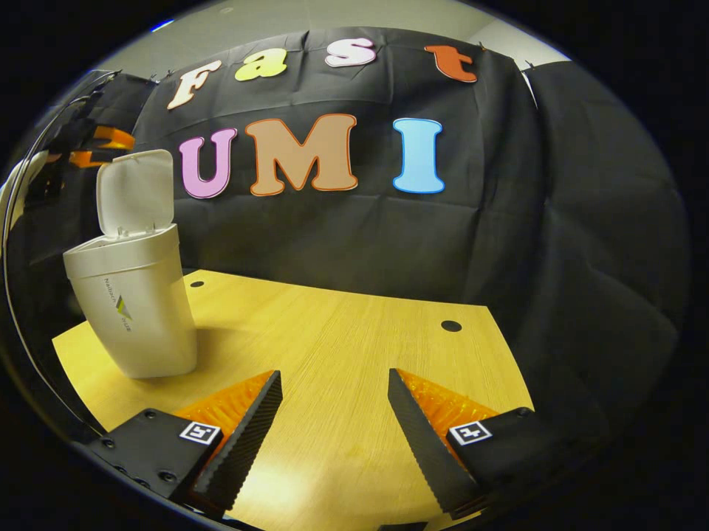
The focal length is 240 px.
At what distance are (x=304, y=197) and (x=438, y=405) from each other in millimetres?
769

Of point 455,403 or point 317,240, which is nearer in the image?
point 455,403

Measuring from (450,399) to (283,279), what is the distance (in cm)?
81.3

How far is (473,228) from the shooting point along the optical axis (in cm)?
68.8

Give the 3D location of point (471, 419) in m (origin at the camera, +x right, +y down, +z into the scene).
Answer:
(0.053, 0.073, 0.077)

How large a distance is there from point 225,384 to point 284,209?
2.098 feet

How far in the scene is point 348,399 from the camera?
0.31 meters

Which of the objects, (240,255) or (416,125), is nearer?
(416,125)

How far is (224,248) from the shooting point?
2.822 ft

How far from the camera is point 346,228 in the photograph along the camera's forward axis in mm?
764

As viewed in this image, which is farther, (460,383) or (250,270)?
(250,270)

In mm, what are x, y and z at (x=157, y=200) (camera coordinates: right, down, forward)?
(-385, -163, 354)

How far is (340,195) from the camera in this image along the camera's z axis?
73.9 centimetres

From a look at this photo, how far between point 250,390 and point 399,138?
0.79 m

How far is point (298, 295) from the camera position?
0.69 metres

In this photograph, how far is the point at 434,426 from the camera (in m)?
0.07

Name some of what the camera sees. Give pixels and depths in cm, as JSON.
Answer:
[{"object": "wooden desk", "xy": [340, 353], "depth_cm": 42.9}, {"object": "white bin", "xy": [135, 310], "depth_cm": 23.9}]

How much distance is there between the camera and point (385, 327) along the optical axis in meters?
0.53
